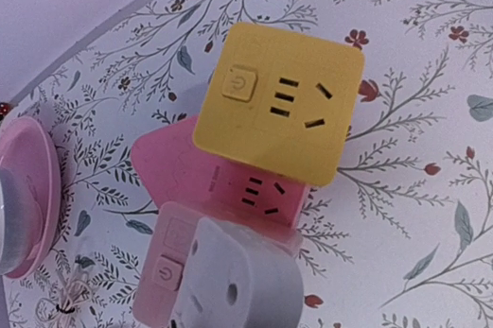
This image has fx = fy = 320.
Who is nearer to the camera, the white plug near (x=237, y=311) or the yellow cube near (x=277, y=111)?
The white plug
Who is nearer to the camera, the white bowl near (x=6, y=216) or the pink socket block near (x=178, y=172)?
The pink socket block
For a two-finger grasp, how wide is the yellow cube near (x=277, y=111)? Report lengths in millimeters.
57 mm
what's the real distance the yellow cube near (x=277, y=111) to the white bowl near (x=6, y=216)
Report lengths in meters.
0.272 m
